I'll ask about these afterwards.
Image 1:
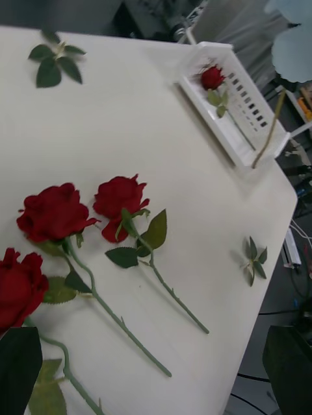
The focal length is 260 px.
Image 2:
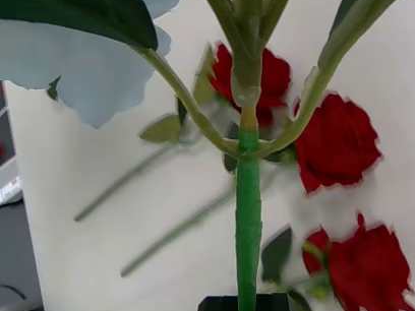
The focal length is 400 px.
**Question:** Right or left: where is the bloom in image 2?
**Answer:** right

